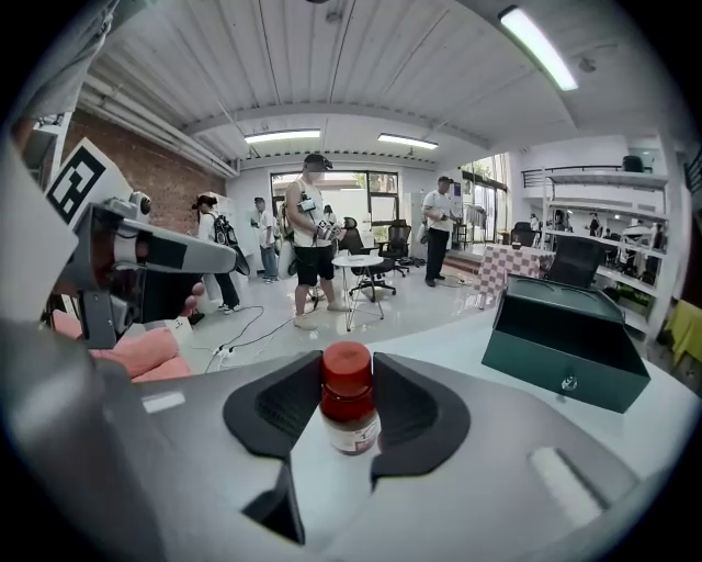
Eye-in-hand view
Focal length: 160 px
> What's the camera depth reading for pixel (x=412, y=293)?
2.41 meters.
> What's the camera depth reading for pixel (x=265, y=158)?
3.43 meters.
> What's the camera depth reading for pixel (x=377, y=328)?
1.65 meters.
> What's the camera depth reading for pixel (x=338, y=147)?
3.43 meters.
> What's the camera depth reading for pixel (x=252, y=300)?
2.53 meters.
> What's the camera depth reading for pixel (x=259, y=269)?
4.12 meters.
